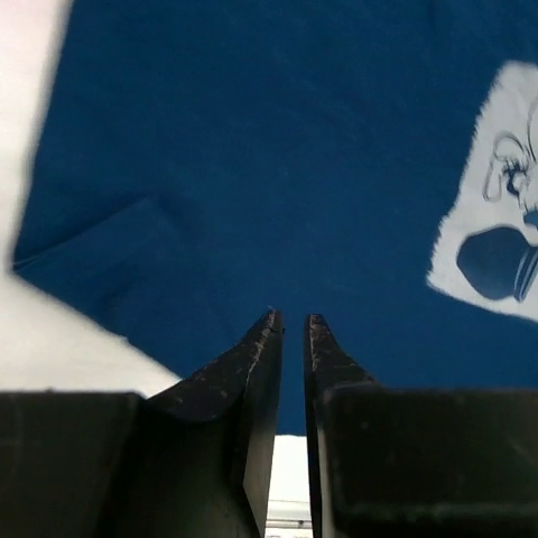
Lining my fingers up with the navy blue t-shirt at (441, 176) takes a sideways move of 10 cm to the right.
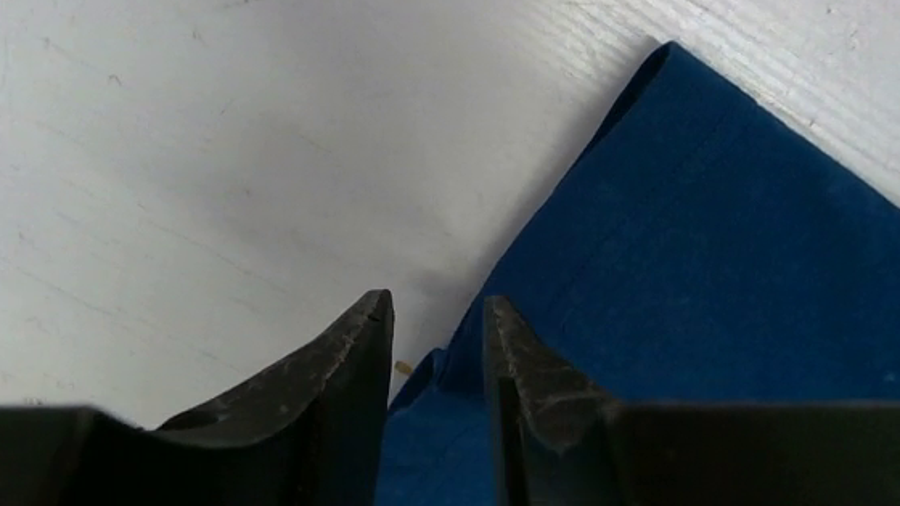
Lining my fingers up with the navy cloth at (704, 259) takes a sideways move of 7 cm to the right.
